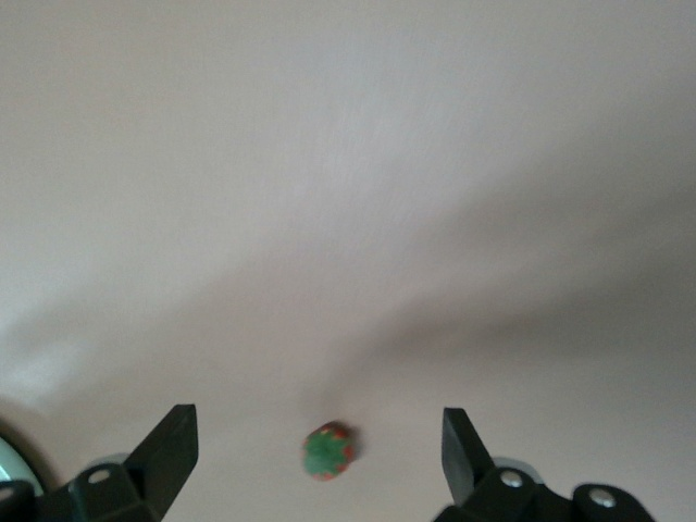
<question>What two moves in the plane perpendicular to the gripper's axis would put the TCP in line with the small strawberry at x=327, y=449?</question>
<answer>0.1 inches left, 2.8 inches down</answer>
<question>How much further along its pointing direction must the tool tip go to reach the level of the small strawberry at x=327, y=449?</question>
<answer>approximately 3.8 inches</answer>
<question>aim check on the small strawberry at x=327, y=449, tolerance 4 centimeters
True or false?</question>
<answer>false</answer>
